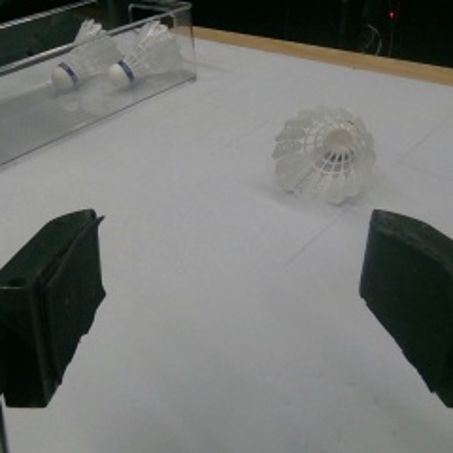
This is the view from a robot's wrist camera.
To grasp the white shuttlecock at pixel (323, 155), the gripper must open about 6.1 centimeters.
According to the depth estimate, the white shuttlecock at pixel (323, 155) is 26.0 centimeters from the camera.
